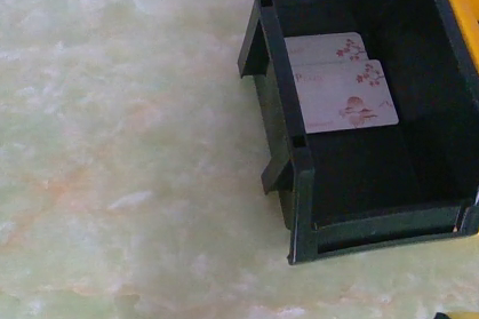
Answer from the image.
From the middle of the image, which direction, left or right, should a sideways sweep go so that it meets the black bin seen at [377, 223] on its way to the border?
right

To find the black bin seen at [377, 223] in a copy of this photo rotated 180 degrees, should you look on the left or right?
left

